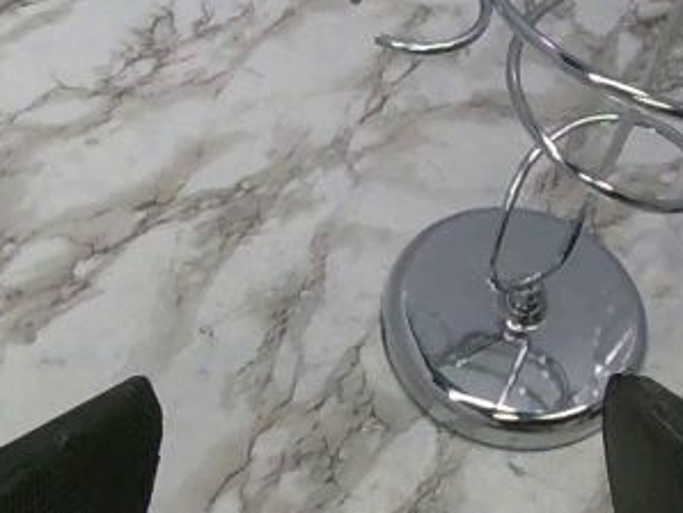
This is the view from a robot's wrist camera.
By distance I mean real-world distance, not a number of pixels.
Straight-line distance, the spot at pixel x=1, y=136 to the spot at pixel x=672, y=445: 52.0 cm.
The real-world distance between the spot at pixel x=310, y=447 and the spot at pixel x=262, y=56 is approximately 28.1 cm.
From the viewpoint of this photo, the spot at pixel x=296, y=33 is 62.3 cm away.
The spot at pixel x=480, y=168 and the spot at pixel x=322, y=411 are 19.4 cm apart.
The distance from the camera to the spot at pixel x=322, y=411 comes out to 46.2 cm.
